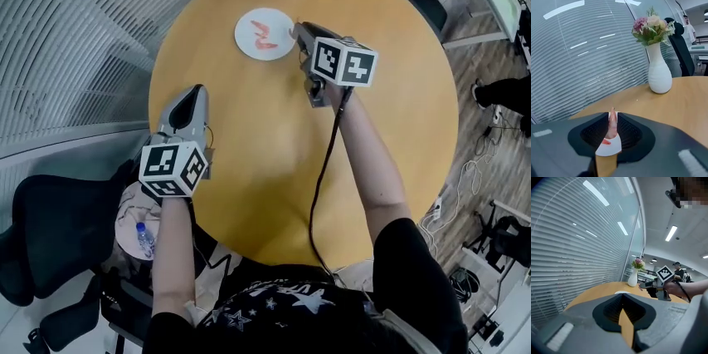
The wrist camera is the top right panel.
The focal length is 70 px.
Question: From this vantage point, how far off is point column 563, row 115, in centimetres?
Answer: 35.4

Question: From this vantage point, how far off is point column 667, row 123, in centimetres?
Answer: 15.6

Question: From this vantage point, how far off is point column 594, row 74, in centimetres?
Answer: 37.6

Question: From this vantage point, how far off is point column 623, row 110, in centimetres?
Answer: 26.3

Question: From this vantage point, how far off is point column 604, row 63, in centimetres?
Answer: 37.9

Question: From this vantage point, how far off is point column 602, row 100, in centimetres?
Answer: 38.6

